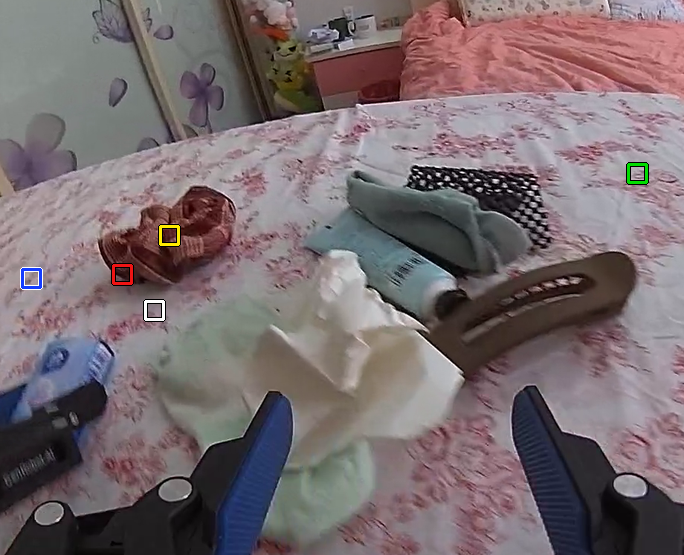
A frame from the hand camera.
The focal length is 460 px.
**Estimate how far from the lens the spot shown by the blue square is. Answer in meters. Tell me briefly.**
Somewhere near 0.368 m.

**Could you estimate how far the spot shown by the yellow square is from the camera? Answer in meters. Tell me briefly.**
Maybe 0.278 m.

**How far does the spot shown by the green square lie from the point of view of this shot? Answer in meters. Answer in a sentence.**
That's 0.262 m.

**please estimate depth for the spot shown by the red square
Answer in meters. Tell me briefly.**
Close to 0.299 m.

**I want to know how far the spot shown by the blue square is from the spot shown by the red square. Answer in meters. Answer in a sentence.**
It comes to 0.161 m.

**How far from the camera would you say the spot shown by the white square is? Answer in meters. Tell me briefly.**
0.276 m or so.

